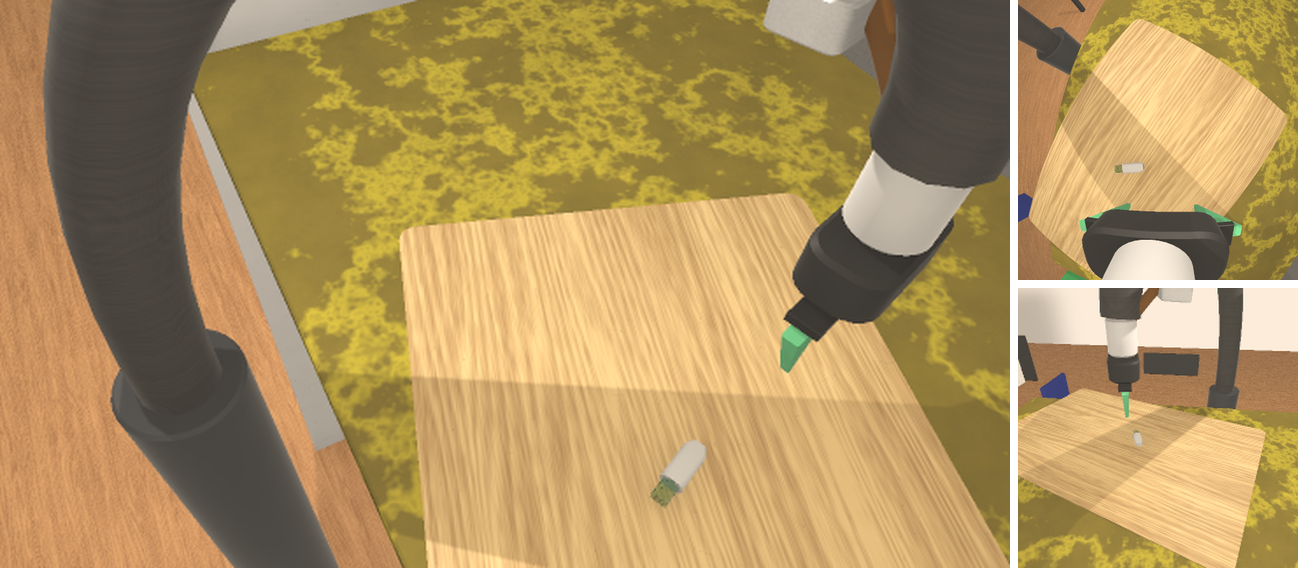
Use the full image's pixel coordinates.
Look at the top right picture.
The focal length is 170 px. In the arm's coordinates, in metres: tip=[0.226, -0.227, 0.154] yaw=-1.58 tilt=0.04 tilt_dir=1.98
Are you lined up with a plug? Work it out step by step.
Plug: pixel (1129, 168)
Going straight down, the gripper lands at: (1168, 177)
Offset right in the picture ≈ -0.063 m
Offset up in the picture ≈ 0.018 m
Picture right, in the arm's axes = (cos(yaw), sin(yaw)) = (cos(-1.58), sin(-1.58)) = (-0.009, -1.000)
Picture up, in the arm's axes = (-sin(yaw), cos(yaw)) = (1.000, -0.009)
Move = offset right × picture right + offset up × picture up = -0.063 × (-0.009, -1.000) + 0.018 × (1.000, -0.009) = (0.019, 0.063) m
New position = tip + move = (0.226, -0.227) + (0.019, 0.063) = (0.245, -0.164) m
Length of the move = √(0.019² + 0.063²) = 0.066 m
Lined up (within 0.02 m)? 0.066 ≥ 0.02, so no
